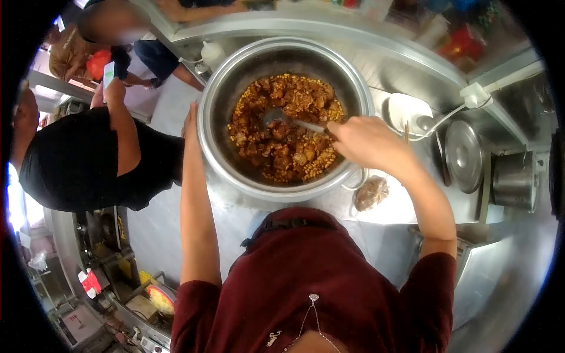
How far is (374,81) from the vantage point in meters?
0.536

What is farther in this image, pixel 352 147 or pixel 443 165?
pixel 443 165

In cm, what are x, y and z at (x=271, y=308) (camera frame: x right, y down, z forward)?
(-1.9, 16.1, 17.4)

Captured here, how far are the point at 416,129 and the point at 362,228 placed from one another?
3.390ft

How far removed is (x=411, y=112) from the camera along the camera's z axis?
550mm

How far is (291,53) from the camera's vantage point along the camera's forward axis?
1.203 ft

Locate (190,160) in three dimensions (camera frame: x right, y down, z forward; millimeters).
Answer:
(-204, -30, 342)

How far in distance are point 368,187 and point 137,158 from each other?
26.91 inches

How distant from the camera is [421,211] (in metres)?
0.210

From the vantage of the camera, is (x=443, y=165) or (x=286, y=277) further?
(x=443, y=165)

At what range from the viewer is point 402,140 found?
198 mm

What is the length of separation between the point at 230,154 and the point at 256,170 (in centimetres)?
8.1

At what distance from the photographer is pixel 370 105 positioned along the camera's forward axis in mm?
329

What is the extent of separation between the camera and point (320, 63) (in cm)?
38.3

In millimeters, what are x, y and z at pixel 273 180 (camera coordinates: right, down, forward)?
(-34, 14, 453)

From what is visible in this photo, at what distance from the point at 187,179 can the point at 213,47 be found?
1.180 ft

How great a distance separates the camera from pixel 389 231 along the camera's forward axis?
136.6 centimetres

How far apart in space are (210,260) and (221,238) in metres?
1.038

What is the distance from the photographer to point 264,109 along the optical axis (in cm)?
46.8

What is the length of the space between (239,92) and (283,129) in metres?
0.169
